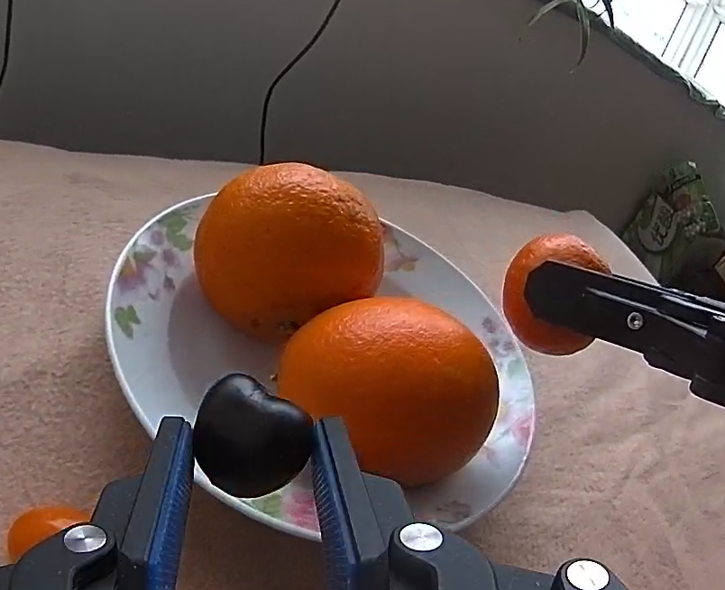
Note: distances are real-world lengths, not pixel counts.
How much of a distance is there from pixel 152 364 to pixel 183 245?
6.5cm

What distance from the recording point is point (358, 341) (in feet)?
0.549

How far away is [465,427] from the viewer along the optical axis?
170mm

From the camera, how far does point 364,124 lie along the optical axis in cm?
52.3

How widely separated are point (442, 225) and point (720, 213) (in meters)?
0.986

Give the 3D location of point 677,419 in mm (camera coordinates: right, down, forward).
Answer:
(219, 83, 327)

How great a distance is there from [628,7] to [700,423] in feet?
5.751

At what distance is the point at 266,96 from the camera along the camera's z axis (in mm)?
456

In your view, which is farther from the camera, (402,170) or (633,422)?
(402,170)

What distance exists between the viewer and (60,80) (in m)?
0.363

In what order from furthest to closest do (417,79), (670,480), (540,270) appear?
(417,79)
(670,480)
(540,270)

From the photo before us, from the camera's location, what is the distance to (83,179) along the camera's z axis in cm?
26.3

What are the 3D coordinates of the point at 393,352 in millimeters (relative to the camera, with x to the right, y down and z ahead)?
(9, 17, 165)

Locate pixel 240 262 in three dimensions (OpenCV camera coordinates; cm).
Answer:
(-4.1, -1.1, 18.3)

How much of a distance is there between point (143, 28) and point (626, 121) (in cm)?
63.8

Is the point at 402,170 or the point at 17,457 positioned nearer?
the point at 17,457

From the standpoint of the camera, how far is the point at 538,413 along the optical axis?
0.904 feet

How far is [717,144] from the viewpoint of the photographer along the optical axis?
847 millimetres

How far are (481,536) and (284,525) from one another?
0.095m

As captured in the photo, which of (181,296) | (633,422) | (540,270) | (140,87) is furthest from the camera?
(140,87)

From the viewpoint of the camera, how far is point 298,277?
0.610 feet

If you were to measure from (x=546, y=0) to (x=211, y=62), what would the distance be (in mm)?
363

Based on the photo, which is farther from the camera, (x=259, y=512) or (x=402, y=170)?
(x=402, y=170)
